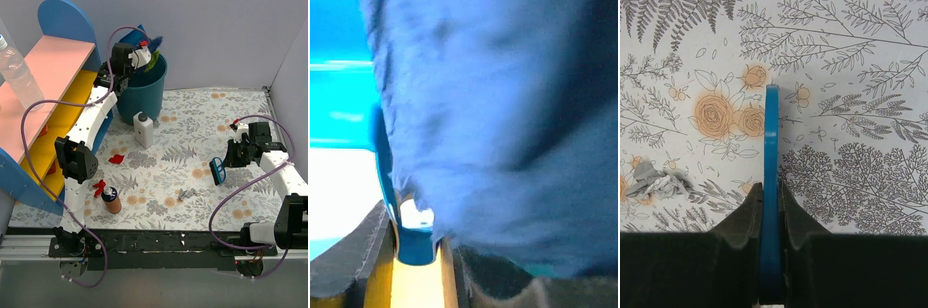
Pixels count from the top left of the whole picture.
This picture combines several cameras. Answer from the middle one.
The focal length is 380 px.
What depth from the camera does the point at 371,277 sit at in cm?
7.5

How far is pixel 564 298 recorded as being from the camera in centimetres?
3.3

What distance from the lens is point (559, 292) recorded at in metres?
0.034

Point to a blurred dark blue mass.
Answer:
[553, 104]

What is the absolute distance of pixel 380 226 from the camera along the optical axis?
0.108 meters
